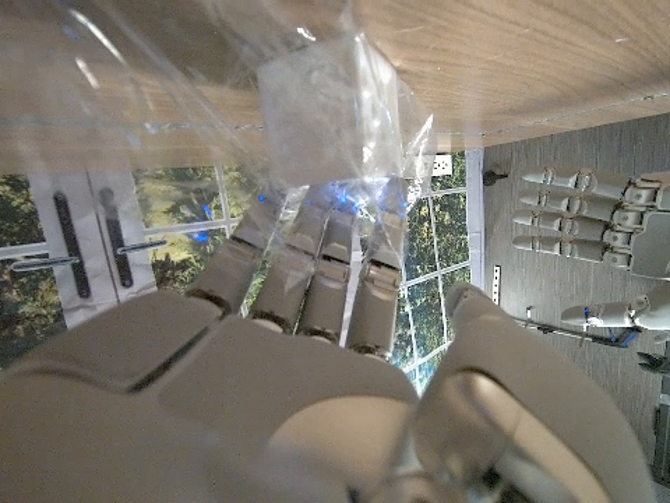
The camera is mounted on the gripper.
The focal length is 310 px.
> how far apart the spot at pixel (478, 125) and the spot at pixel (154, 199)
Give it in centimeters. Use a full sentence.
The straight-line distance between the spot at pixel (478, 125) and the spot at pixel (154, 199) is 45.7 centimeters.
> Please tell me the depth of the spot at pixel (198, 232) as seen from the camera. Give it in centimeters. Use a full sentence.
The camera is separated from the spot at pixel (198, 232) by 50.9 centimeters.
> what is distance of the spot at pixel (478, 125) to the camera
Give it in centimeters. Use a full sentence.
Seen from the camera, the spot at pixel (478, 125) lies at a depth of 38.7 centimeters.
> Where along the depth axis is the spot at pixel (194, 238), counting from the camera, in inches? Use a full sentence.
From the lens, the spot at pixel (194, 238) is about 19.9 inches away.
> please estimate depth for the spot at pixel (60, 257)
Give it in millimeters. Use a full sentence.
The distance between the lens and the spot at pixel (60, 257) is 426 millimeters.
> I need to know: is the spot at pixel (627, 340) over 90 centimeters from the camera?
Yes
